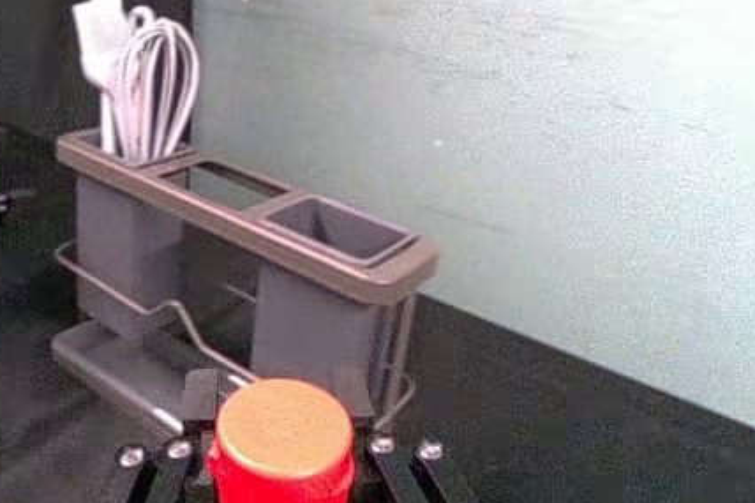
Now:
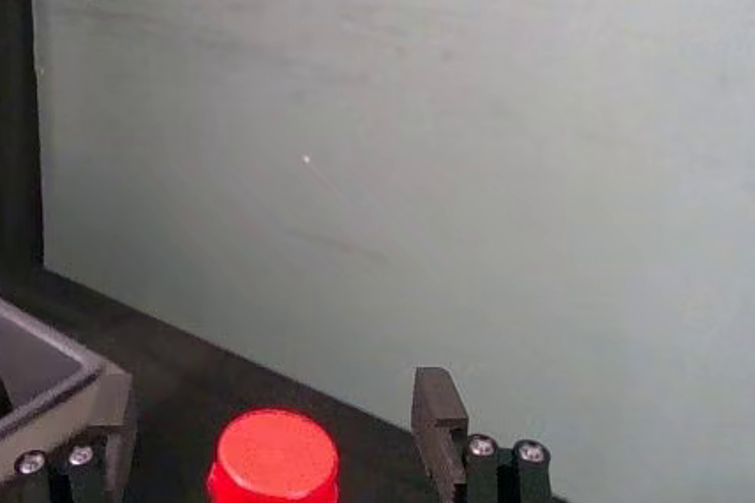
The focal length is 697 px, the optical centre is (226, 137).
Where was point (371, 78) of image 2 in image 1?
[501, 75]
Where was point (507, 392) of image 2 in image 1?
[612, 350]
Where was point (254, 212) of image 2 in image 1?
[387, 188]
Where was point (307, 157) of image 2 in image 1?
[439, 142]
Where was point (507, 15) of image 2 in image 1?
[628, 24]
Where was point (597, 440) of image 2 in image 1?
[694, 394]
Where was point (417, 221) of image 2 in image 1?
[536, 199]
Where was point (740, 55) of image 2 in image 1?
out of view
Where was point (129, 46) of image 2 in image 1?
[280, 42]
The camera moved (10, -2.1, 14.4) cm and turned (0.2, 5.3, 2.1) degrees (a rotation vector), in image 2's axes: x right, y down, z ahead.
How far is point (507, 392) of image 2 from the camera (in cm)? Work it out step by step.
Same point in image 1: (612, 350)
Lens distortion: small
Corrected for the turn = (612, 350) rotated by (-0.2, -5.3, -2.1) degrees = (539, 330)
Disparity in y = 330 − 392 = -62 px
Pixels from centre = 330 − 137 = 193 px
Depth = (focal length × move down − pixels from centre × move ahead) / disparity = (697 × (-2.1) − 193 × 14.4) / (-62) = (-1463.7 − 2779.2) / (-62) = -4242.9 / (-62) = 68.4 cm
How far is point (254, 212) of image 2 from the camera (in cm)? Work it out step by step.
Same point in image 1: (387, 188)
Lens distortion: small
Corrected for the turn = (387, 188) rotated by (-0.2, -5.3, -2.1) degrees = (322, 185)
Disparity in x = 322 − 254 = 68 px
Pixels from centre = 322 − 226 = 96 px
Depth = (focal length × move right − pixels from centre × move ahead) / disparity = (697 × 10 − 96 × 14.4) / 68 = (6970 − 1382.4) / 68 = 5587.6 / 68 = 82.2 cm
